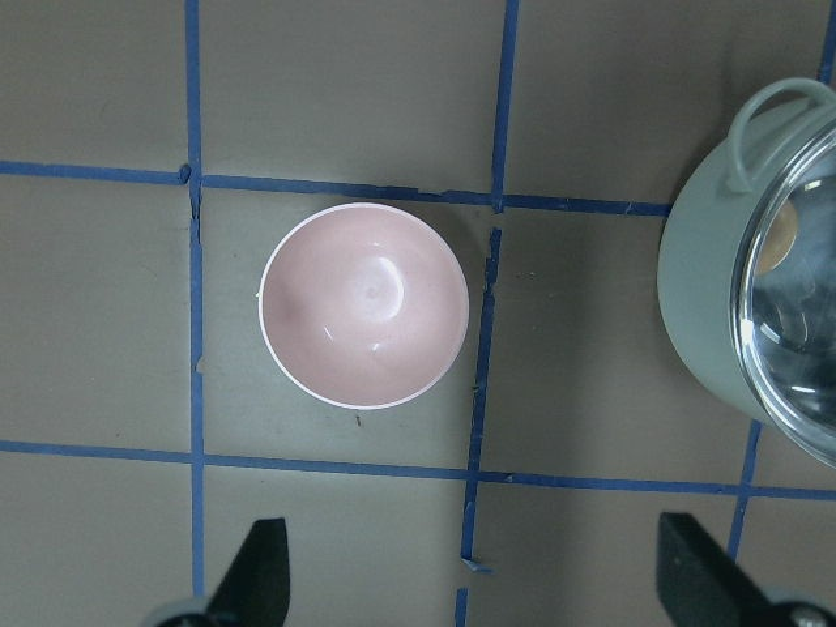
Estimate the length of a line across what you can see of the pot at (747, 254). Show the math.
Real size ≈ 20.0 cm
Opposite edges: (746, 103), (746, 413)
Apparent size = 413 − 103 = 310 px
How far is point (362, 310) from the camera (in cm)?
48.4
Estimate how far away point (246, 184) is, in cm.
47.8
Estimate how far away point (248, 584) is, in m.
0.116
